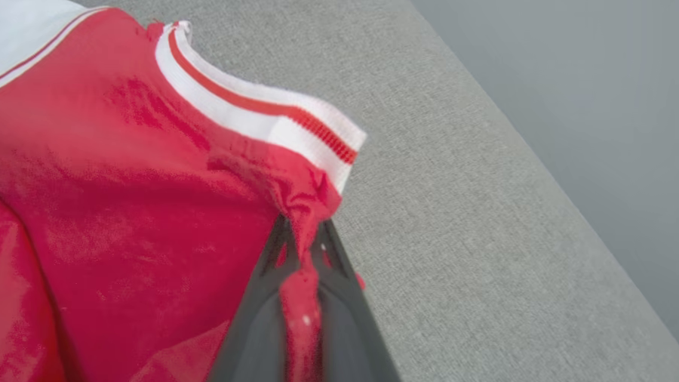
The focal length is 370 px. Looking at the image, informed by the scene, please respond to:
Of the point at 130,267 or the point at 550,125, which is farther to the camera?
the point at 550,125

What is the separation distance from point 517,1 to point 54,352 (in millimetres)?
542

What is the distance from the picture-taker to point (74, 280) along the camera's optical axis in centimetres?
15.6

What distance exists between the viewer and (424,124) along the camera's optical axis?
0.275 meters

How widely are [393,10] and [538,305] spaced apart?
0.244 metres

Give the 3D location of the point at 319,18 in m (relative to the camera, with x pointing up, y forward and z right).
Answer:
(0.130, 0.278, -0.015)

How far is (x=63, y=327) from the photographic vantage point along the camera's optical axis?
15.6 cm

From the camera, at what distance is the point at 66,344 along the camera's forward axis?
155 mm

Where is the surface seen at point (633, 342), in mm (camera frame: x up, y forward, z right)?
(-104, 276, 200)

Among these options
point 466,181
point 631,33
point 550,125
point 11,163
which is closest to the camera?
point 11,163

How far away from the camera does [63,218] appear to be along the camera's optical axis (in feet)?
0.506

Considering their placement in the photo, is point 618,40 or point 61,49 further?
point 618,40

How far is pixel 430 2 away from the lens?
0.554 metres

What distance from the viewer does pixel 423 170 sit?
260 mm

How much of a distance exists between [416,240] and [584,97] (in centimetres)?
33.2

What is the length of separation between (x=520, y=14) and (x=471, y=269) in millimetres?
359

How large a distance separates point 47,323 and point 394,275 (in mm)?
180

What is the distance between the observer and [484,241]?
0.257 meters

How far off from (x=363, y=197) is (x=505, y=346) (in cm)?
12.2

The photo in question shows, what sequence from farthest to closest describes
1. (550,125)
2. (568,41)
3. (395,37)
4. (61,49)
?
1. (550,125)
2. (568,41)
3. (395,37)
4. (61,49)

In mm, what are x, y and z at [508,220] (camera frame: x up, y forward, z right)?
(-20, 271, 114)

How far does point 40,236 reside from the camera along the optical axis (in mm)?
157
